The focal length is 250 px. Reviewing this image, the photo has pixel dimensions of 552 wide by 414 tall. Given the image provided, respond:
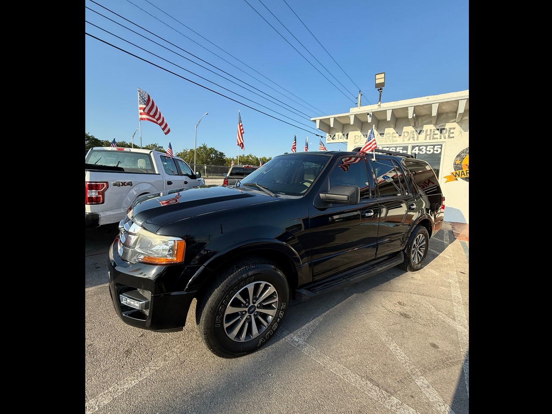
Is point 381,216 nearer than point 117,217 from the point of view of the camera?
Yes

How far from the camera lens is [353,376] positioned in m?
2.17

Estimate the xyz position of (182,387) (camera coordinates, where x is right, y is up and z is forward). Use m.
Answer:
(-0.73, -1.41, 2.05)

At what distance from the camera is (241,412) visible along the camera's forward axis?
184 cm

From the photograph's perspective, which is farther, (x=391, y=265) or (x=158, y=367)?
(x=391, y=265)

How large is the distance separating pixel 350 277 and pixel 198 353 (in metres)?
1.79

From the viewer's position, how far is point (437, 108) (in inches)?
368

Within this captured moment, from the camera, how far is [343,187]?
2.59 m

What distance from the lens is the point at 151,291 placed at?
2022 mm

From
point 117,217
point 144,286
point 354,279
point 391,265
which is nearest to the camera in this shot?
point 144,286

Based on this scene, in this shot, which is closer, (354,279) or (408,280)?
(354,279)

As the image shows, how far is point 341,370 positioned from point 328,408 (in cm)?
40

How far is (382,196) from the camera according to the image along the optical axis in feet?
11.9

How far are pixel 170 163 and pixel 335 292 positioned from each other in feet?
21.1

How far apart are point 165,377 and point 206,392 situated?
40 centimetres

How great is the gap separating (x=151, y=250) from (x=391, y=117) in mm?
11210

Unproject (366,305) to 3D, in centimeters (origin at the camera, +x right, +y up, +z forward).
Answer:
(116, -125, 330)

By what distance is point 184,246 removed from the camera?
2.05 metres

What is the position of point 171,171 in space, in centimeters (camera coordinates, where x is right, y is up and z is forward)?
(-306, 105, 741)

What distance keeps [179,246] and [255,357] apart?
4.14 feet

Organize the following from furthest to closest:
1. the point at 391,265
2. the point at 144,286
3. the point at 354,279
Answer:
1. the point at 391,265
2. the point at 354,279
3. the point at 144,286

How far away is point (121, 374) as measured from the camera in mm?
2164

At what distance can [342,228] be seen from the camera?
117 inches
